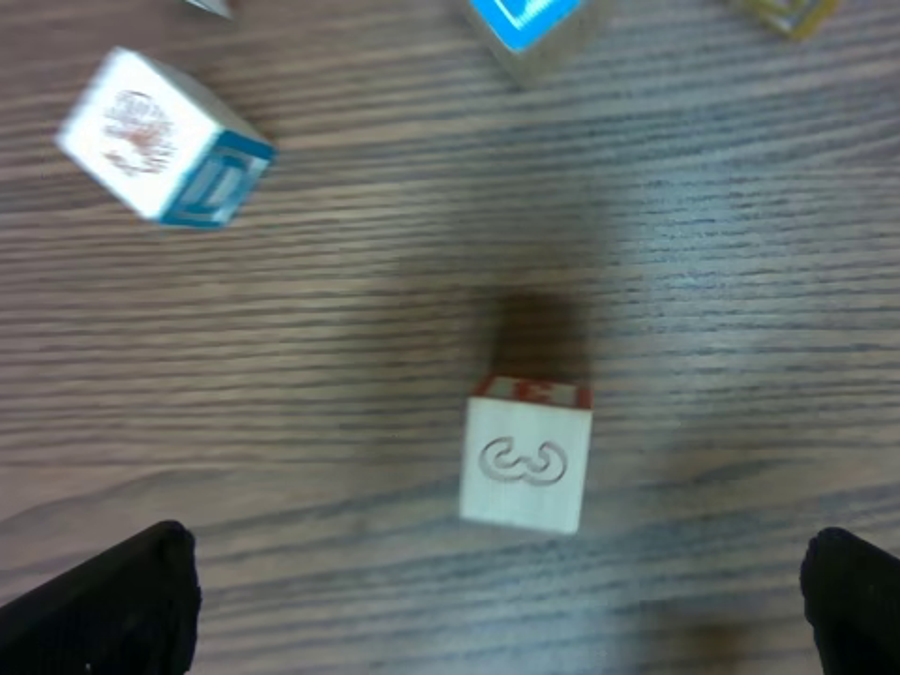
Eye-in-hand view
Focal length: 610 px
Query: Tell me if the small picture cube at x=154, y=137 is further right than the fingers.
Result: no
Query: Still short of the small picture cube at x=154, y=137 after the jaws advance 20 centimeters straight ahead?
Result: no
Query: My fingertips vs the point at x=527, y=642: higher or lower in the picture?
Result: higher
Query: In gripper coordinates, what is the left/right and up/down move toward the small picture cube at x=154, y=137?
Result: left: 8.6 centimeters, up: 5.4 centimeters
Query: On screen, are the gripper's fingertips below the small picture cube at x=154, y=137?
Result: yes
